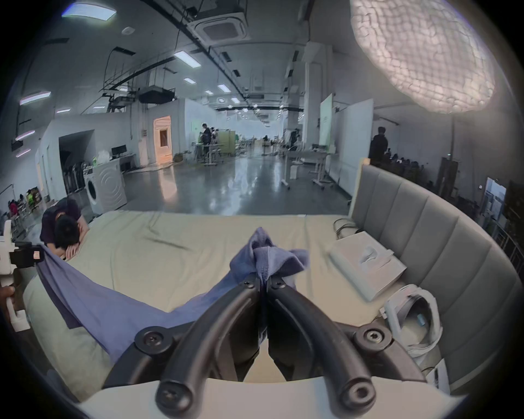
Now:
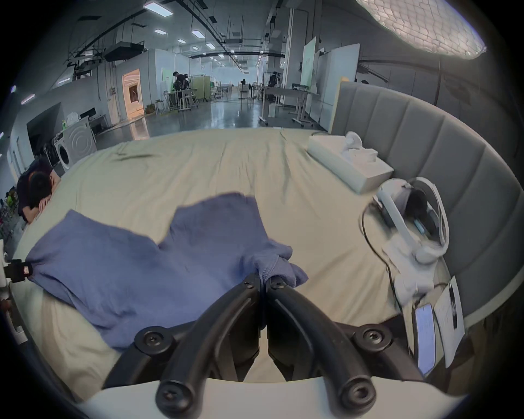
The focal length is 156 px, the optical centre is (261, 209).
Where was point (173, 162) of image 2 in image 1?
[208, 265]
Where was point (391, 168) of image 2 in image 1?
[404, 267]
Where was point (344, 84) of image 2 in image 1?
[366, 168]
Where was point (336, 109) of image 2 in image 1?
[357, 194]
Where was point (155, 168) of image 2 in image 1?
[191, 268]
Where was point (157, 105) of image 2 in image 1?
[185, 156]
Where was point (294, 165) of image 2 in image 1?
[317, 277]
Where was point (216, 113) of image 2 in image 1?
[240, 170]
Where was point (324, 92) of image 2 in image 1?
[342, 152]
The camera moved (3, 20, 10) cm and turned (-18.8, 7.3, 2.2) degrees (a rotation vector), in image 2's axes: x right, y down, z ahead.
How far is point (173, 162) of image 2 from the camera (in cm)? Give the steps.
Match in image 1: (208, 265)
Lens distortion: too large to triangulate
Depth by eye ≈ 46.5 cm
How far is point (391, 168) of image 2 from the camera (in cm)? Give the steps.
Match in image 1: (404, 267)
Lens distortion: too large to triangulate
Depth by eye ≈ 42.8 cm
